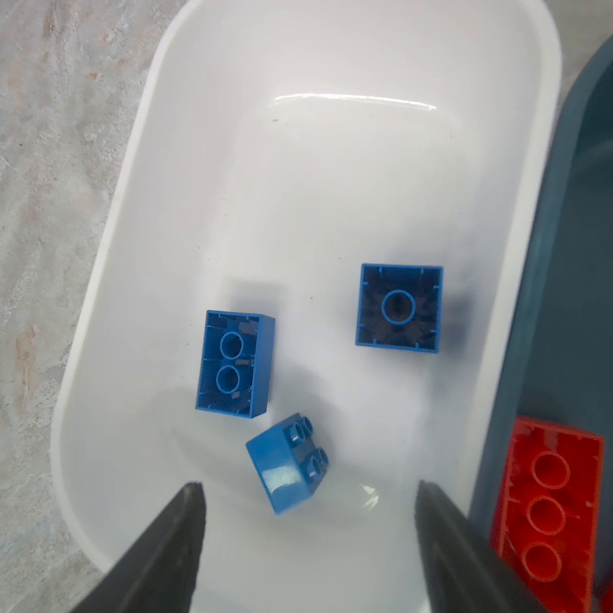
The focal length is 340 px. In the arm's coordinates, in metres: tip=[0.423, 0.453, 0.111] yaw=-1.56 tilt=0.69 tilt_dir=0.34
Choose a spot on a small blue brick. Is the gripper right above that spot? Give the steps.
Small blue brick: at (288, 463)
Spot straight below the gripper: (350, 442)
Offset right in the picture ≈ -0.023 m
Offset up in the picture ≈ -0.004 m
Picture right, in the arm's axes = (cos(yaw), sin(yaw)) = (cos(-1.56), sin(-1.56)) = (0.011, -1.000)
Picture up, in the arm's axes = (-sin(yaw), cos(yaw)) = (1.000, 0.011)
Move = offset right · picture right + offset up · picture up = -0.023 · (0.011, -1.000) + (-0.004) · (1.000, 0.011) = (-0.004, 0.023) m
Goal = tip + move = (0.423, 0.453) + (-0.004, 0.023) = (0.419, 0.476) m
Distance to move = √((-0.004)² + 0.023²) = 0.023 m
Lined up (within 0.02 m)? 0.023 ≥ 0.02, so no
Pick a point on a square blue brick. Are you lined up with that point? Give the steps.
Square blue brick: at (398, 308)
Spot straight below the gripper: (350, 442)
Offset right in the picture ≈ 0.027 m
Offset up in the picture ≈ 0.057 m
Picture right, in the arm's axes = (cos(yaw), sin(yaw)) = (cos(-1.56), sin(-1.56)) = (0.011, -1.000)
Picture up, in the arm's axes = (-sin(yaw), cos(yaw)) = (1.000, 0.011)
Move = offset right · picture right + offset up · picture up = 0.027 · (0.011, -1.000) + 0.057 · (1.000, 0.011) = (0.057, -0.026) m
Goal = tip + move = (0.423, 0.453) + (0.057, -0.026) = (0.480, 0.427) m
Distance to move = √(0.057² + (-0.026)²) = 0.063 m
Lined up (within 0.02 m)? 0.063 ≥ 0.02, so no
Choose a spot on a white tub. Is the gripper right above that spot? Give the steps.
White tub: at (350, 185)
Spot straight below the gripper: (350, 442)
Offset right in the picture ≈ 0.004 m
Offset up in the picture ≈ 0.128 m
Picture right, in the arm's axes = (cos(yaw), sin(yaw)) = (cos(-1.56), sin(-1.56)) = (0.011, -1.000)
Picture up, in the arm's axes = (-sin(yaw), cos(yaw)) = (1.000, 0.011)
Move = offset right · picture right + offset up · picture up = 0.004 · (0.011, -1.000) + 0.128 · (1.000, 0.011) = (0.128, -0.003) m
Goal = tip + move = (0.423, 0.453) + (0.128, -0.003) = (0.551, 0.450) m
Distance to move = √(0.128² + (-0.003)²) = 0.128 m
Lined up (within 0.02 m)? 0.128 ≥ 0.02, so no
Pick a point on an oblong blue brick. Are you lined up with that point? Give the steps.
Oblong blue brick: at (235, 369)
Spot straight below the gripper: (350, 442)
Offset right in the picture ≈ -0.057 m
Offset up in the picture ≈ 0.035 m
Picture right, in the arm's axes = (cos(yaw), sin(yaw)) = (cos(-1.56), sin(-1.56)) = (0.011, -1.000)
Picture up, in the arm's axes = (-sin(yaw), cos(yaw)) = (1.000, 0.011)
Move = offset right · picture right + offset up · picture up = -0.057 · (0.011, -1.000) + 0.035 · (1.000, 0.011) = (0.034, 0.057) m
Goal = tip + move = (0.423, 0.453) + (0.034, 0.057) = (0.457, 0.510) m
Distance to move = √(0.034² + 0.057²) = 0.066 m
Lined up (within 0.02 m)? 0.066 ≥ 0.02, so no
